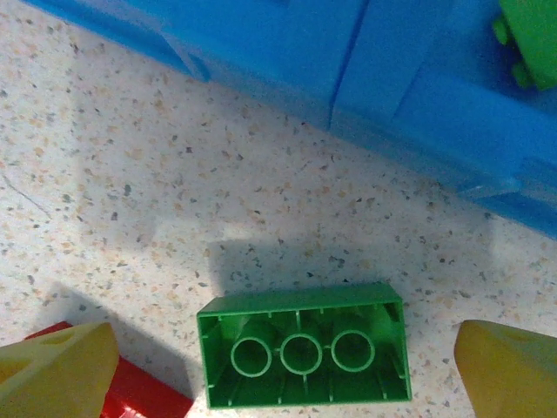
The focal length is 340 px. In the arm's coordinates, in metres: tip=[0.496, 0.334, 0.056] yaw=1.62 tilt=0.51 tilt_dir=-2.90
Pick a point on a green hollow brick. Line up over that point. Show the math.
Green hollow brick: pixel (314, 346)
Going straight down, the gripper lands at: (289, 323)
Offset right in the image ≈ 0.008 m
Offset up in the image ≈ -0.009 m
Image right, in the arm's axes = (cos(yaw), sin(yaw)) = (cos(1.62), sin(1.62)) = (-0.049, 0.999)
Image up, in the arm's axes = (-sin(yaw), cos(yaw)) = (-0.999, -0.049)
Move = offset right × image right + offset up × image up = 0.008 × (-0.049, 0.999) + (-0.009) × (-0.999, -0.049) = (0.009, 0.008) m
Target = tip + move = (0.496, 0.334) + (0.009, 0.008) = (0.505, 0.342) m
Distance to move = √(0.009² + 0.008²) = 0.012 m
Already lined up (within 0.02 m)? 0.012 < 0.02, so yes
